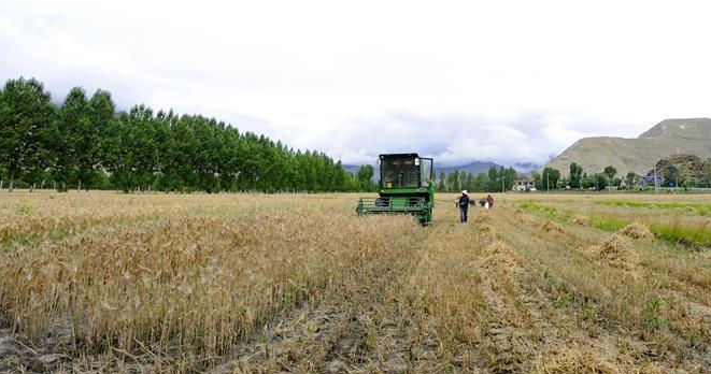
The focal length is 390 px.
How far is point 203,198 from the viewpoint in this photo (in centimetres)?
3070

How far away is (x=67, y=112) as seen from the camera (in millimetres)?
39228

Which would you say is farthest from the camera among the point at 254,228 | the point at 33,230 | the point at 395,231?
the point at 395,231

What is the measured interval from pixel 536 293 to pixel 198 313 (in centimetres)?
583

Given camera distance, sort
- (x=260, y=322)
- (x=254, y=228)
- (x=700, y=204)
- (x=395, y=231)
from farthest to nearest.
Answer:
(x=700, y=204) > (x=395, y=231) > (x=254, y=228) > (x=260, y=322)

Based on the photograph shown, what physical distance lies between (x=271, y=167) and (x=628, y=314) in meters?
73.7

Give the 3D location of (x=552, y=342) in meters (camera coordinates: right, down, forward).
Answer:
(2.33, 1.87, 5.10)

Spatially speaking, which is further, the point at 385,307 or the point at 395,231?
the point at 395,231

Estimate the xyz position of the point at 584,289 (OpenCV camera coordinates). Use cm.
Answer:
(406, 185, 767)

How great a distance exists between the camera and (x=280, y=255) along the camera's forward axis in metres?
7.08

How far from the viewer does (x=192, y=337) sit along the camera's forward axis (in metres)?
4.25

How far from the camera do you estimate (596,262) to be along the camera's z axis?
1070 centimetres

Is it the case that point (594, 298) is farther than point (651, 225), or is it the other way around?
point (651, 225)

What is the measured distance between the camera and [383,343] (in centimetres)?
477

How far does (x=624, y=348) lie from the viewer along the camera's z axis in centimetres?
497

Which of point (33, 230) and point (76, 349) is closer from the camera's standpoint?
point (76, 349)

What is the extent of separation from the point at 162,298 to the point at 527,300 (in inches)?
227

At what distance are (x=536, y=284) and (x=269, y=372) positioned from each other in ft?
19.7

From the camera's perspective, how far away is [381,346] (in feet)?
15.1

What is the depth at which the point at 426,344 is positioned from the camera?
4.89m

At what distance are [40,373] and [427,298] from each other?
16.4 ft

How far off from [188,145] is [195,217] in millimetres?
48781

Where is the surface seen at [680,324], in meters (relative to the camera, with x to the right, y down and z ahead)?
(4.37, 1.87, 5.98)
